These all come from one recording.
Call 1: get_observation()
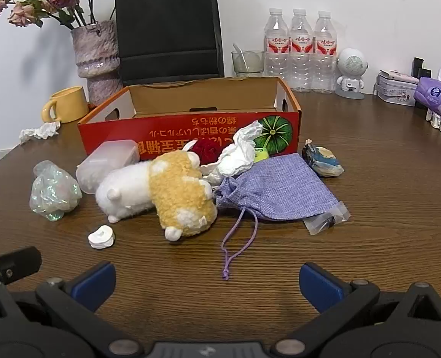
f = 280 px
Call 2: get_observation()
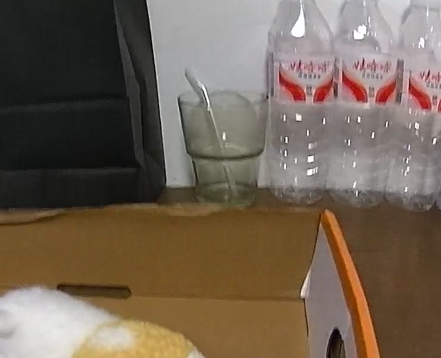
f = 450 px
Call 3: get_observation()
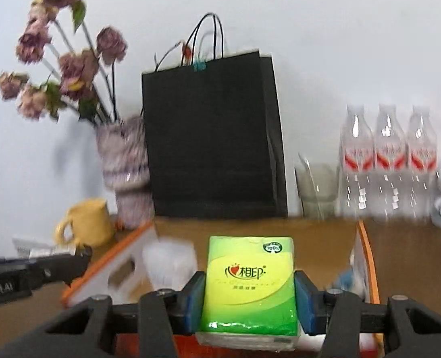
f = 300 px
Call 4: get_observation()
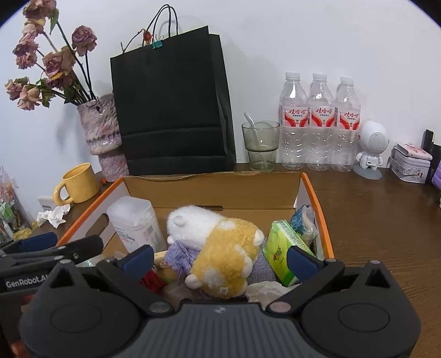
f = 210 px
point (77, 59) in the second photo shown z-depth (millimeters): 344
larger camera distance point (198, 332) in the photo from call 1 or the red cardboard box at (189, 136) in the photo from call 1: red cardboard box at (189, 136) in the photo from call 1
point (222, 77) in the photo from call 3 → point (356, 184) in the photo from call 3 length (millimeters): 311
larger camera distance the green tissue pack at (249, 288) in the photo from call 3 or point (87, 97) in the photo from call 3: point (87, 97) in the photo from call 3
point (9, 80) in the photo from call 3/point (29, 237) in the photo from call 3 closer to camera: point (9, 80) in the photo from call 3
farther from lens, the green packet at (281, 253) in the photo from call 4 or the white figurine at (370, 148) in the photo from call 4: white figurine
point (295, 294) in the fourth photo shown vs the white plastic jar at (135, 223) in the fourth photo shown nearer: point (295, 294) in the fourth photo shown
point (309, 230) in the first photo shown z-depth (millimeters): 274
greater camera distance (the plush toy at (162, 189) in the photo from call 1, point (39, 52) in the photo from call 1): point (39, 52) in the photo from call 1
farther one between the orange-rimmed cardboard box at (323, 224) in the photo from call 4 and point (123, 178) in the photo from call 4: point (123, 178) in the photo from call 4
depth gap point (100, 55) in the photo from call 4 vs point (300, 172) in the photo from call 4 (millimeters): 117
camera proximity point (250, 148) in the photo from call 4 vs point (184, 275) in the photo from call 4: point (184, 275) in the photo from call 4
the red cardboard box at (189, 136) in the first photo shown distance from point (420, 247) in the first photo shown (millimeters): 326
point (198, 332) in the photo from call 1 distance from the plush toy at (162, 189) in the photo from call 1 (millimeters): 138
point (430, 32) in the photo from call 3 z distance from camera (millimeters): 421
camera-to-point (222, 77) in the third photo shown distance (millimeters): 499
